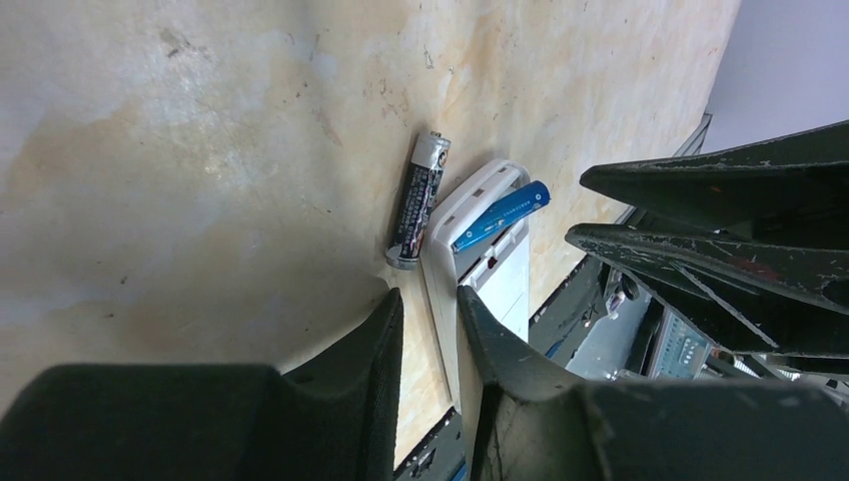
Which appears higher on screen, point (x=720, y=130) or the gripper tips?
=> point (x=720, y=130)
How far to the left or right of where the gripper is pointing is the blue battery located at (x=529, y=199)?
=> right: 0.035 meters
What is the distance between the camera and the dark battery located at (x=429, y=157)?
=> 0.127 meters
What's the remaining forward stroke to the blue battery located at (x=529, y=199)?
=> 0.032 meters
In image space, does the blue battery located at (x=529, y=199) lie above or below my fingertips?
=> above
